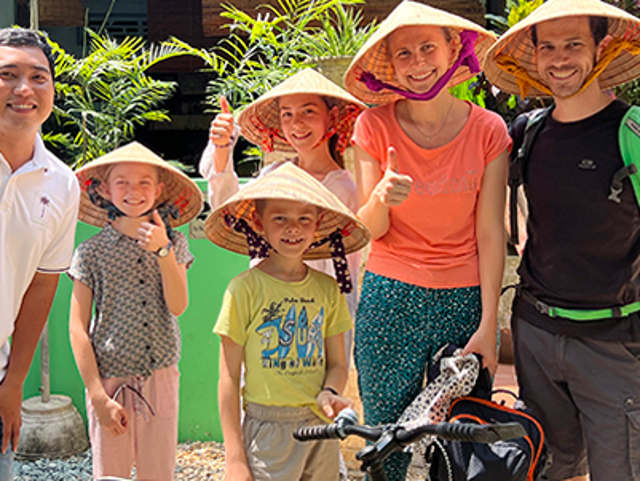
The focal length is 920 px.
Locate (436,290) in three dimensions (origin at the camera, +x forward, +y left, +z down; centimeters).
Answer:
(272, -34, 15)

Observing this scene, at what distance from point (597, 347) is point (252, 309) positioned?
3.18 feet

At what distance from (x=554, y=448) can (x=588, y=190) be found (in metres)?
0.76

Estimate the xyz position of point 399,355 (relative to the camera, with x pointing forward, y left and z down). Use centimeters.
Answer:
(274, -23, 34)

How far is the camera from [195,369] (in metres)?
4.85

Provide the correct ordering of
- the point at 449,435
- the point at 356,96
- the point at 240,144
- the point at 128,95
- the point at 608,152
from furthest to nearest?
the point at 240,144, the point at 128,95, the point at 356,96, the point at 608,152, the point at 449,435

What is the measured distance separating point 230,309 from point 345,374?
39 cm

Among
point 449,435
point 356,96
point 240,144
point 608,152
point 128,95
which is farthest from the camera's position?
point 240,144

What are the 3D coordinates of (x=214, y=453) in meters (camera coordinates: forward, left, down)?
(4.77, 0.55, 1.11)

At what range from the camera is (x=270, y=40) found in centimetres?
484

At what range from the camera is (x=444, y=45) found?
2.76 metres

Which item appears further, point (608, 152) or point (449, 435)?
point (608, 152)

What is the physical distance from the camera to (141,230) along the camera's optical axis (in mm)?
2755

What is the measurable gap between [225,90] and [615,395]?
2.96 metres

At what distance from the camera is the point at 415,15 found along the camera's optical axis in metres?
2.73

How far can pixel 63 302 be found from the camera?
15.9ft

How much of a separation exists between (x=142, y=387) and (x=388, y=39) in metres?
1.36

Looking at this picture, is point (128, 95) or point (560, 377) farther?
point (128, 95)

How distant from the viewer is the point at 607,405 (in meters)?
2.60

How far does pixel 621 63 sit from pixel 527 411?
43.4 inches

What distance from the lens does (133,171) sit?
2956 mm

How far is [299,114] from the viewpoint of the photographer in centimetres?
311

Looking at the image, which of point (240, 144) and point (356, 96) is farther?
point (240, 144)
